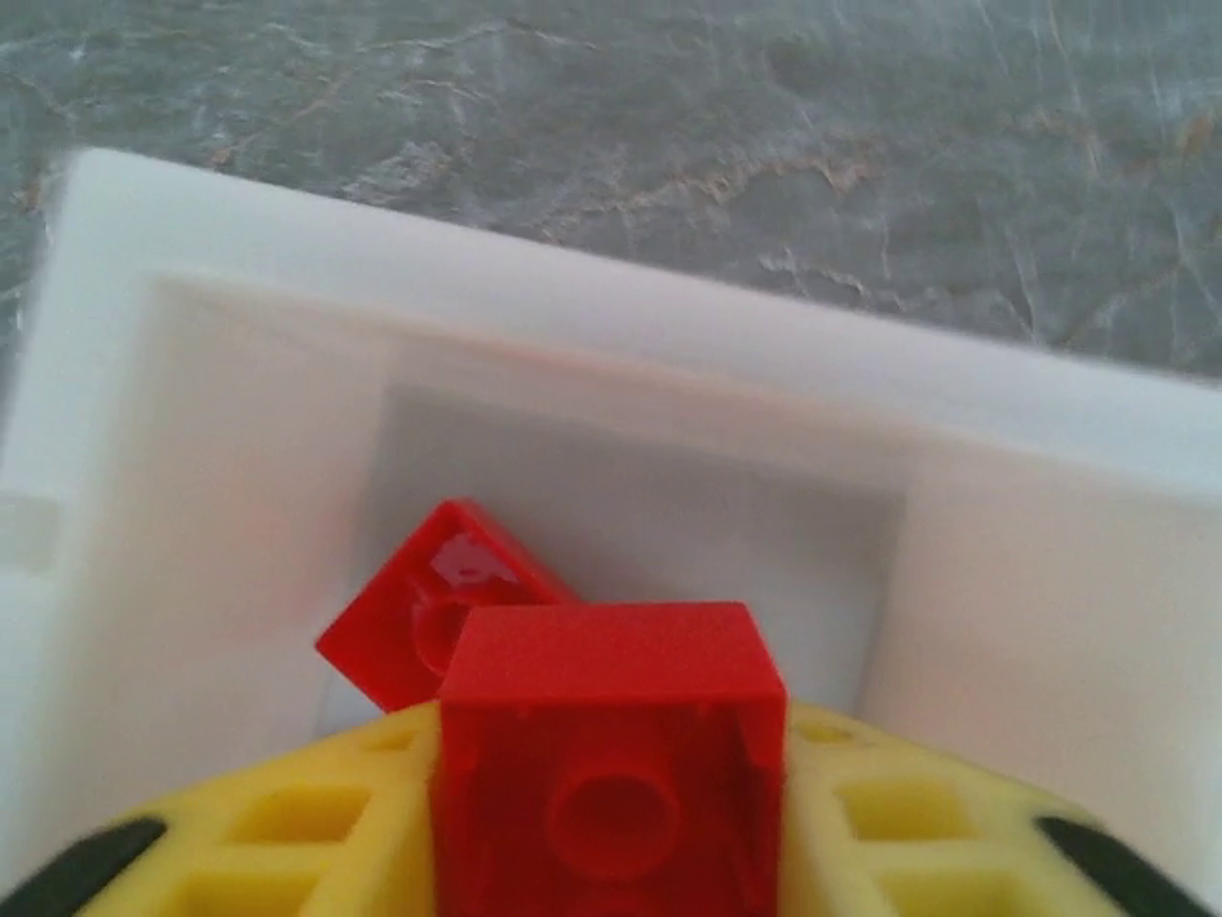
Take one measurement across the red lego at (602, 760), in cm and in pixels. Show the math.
True size ~ 3.3 cm
Opposite edges: (442, 760), (781, 760)
Size in pixels = 781 - 442 = 339 px
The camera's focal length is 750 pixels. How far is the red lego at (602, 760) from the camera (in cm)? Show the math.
Depth = focal length * true size / size in pixels = 750 * 3.3 / 339 = 7.3 cm
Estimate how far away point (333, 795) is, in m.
0.072
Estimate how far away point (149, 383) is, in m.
0.068
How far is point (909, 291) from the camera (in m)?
0.144
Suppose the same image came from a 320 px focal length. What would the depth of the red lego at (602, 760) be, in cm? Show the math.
Depth = focal length * true size / size in pixels = 320 * 3.3 / 339 = 3.1 cm
